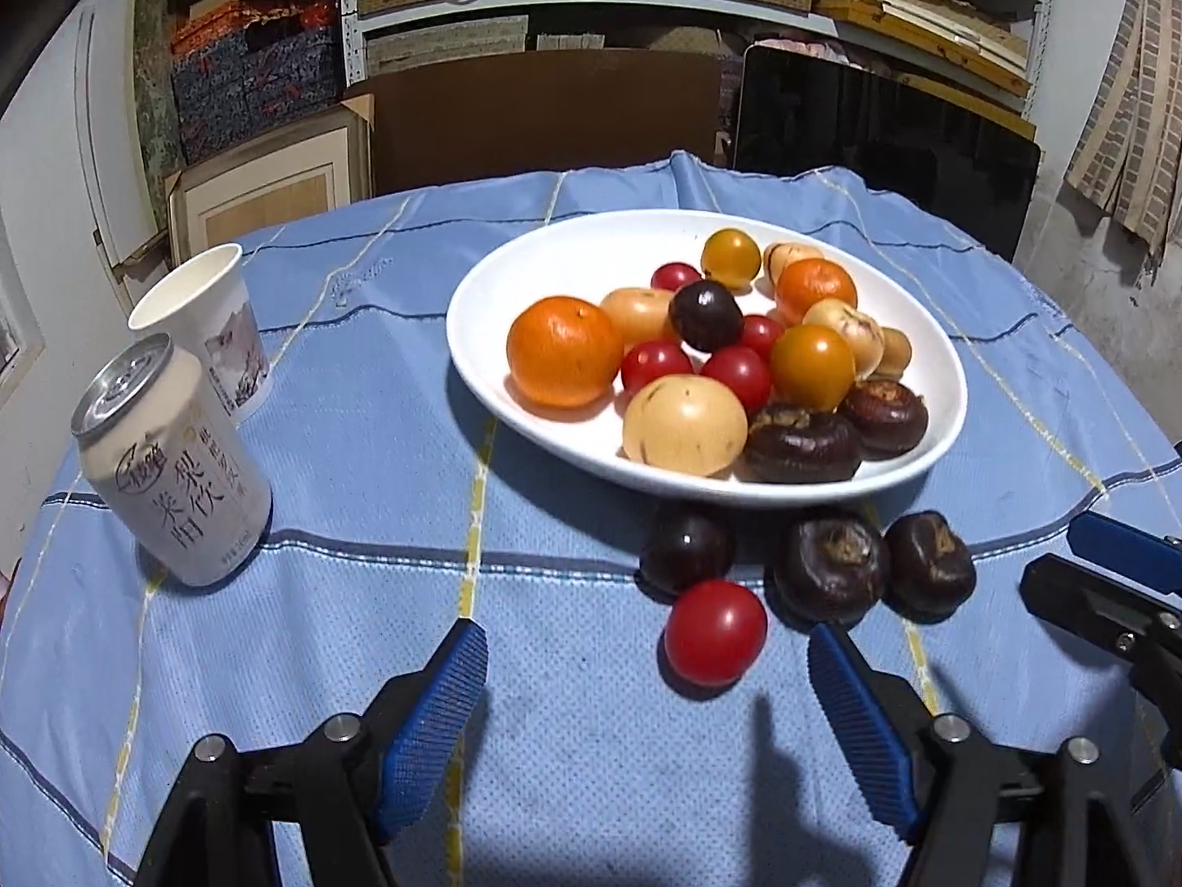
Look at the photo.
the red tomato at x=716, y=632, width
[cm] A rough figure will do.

Approximately 3 cm.

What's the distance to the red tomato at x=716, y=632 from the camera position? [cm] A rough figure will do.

13 cm.

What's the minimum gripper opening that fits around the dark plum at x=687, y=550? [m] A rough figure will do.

Best guess: 0.03 m.

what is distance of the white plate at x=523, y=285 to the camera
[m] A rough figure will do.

0.25 m.

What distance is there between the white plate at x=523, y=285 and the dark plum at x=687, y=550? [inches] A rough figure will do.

My estimate is 7 in.

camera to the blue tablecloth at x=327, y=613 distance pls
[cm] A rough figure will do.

The depth is 15 cm.

